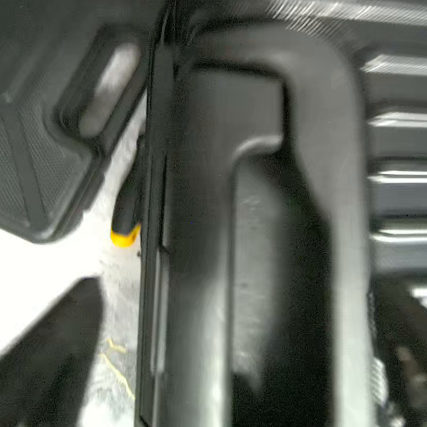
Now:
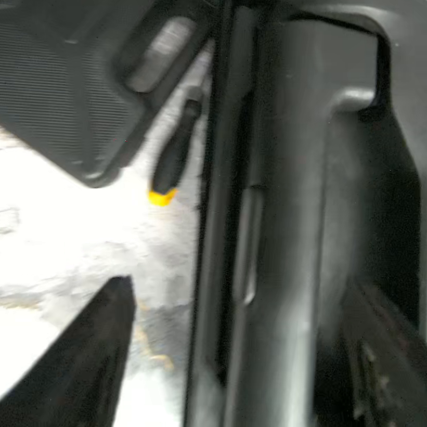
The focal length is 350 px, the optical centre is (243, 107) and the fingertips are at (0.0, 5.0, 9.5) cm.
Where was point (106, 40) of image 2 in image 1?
[43, 91]
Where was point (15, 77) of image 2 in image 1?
out of view
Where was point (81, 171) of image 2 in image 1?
[31, 232]
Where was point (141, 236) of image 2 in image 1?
[109, 278]
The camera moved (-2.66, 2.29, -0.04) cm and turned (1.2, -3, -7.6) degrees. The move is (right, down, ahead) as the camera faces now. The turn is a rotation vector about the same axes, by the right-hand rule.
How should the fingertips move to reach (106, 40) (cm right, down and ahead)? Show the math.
In image 1: (43, 91)
Lens distortion: small
Corrected for the turn = (43, 91) rotated by (-1.2, 3, 7.6) degrees = (70, 74)
Disparity in x = 70 - 106 = -36 px
Pixels from centre = 70 - 243 = -173 px
Depth = (focal length × move right - pixels from centre × move ahead) / disparity = (350 × (-2.66) - (-173) × (-0.04)) / (-36) = (-931 - 6.92) / (-36) = -937.92 / (-36) = 26.1 cm
Right of the camera ≈ -10.2 cm
Down from the camera ≈ -4.7 cm
Offset = (right, down, depth) - fingertips = (-10.2, -4.7, 26.1) - (0.0, 5.0, 9.5) = (-10.2, -9.7, 16.6) cm
Between the fingers? no
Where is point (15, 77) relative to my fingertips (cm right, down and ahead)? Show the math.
In image 1: out of view, so can't triangulate
Estimated depth ≈ 24.0 cm
Right of the camera ≈ -15.7 cm
Down from the camera ≈ -1.9 cm
Offset = (right, down, depth) - fingertips = (-15.7, -1.9, 24.0) - (0.0, 5.0, 9.5) = (-15.7, -6.9, 14.5) cm
Between the fingers? no
